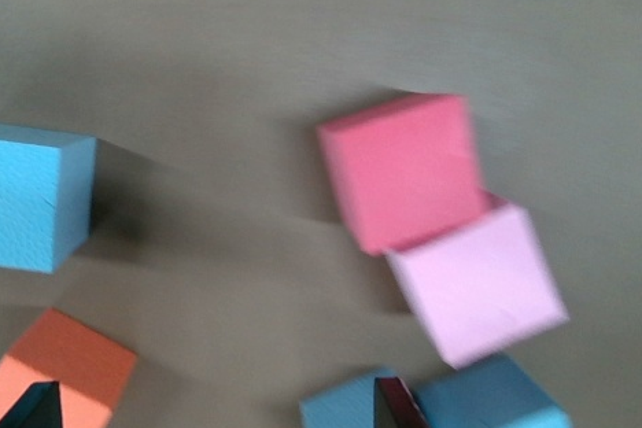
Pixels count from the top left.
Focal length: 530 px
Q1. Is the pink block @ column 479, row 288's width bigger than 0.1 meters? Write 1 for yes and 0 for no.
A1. 0

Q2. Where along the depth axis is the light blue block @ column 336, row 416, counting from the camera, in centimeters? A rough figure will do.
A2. 30 centimeters.

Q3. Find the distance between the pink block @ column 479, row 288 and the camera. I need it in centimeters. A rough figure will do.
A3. 25 centimeters.

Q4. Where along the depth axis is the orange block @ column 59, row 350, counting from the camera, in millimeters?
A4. 286 millimeters.

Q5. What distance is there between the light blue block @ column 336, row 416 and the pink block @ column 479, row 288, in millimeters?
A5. 110 millimeters.

